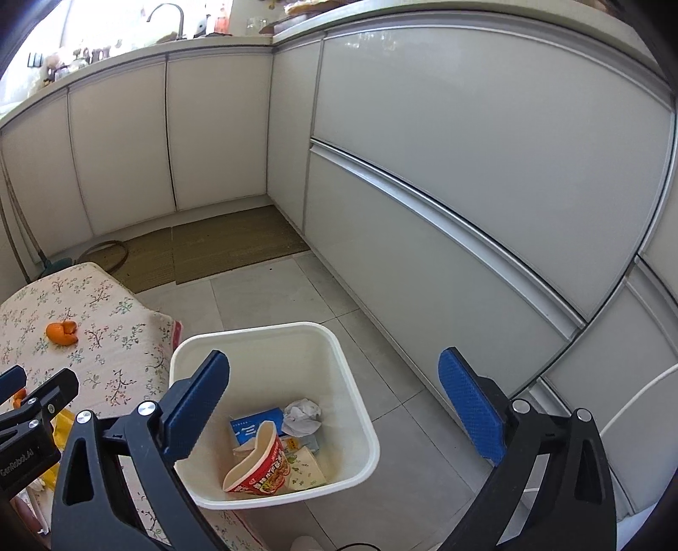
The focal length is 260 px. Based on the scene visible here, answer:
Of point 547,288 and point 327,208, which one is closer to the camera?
point 547,288

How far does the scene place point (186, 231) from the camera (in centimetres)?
95.4

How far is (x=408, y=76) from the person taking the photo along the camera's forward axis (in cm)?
32.4

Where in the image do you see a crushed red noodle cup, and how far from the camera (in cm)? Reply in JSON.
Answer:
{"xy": [259, 466], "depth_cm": 28.7}

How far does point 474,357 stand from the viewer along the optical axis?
37.8 centimetres

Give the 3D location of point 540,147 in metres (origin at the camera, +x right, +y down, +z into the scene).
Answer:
(0.243, -0.157, 0.206)

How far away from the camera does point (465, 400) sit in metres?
0.079

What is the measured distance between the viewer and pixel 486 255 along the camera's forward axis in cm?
32.3

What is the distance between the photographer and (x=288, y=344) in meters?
0.359

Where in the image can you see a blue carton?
[254,424]

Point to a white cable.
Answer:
[637, 395]

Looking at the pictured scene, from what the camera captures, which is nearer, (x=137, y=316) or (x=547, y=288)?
(x=547, y=288)

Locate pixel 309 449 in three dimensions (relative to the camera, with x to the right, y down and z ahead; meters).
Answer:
(-0.044, 0.313, 0.409)

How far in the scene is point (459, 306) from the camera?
389 mm

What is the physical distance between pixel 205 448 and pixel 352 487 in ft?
0.971

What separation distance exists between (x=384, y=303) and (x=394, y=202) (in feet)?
0.729

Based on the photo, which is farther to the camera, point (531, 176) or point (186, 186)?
point (186, 186)

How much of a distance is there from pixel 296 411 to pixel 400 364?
12.41 inches

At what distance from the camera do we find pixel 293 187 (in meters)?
0.822

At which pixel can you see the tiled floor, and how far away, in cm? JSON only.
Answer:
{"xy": [276, 297], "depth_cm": 75.3}

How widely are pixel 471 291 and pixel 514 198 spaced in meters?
0.156
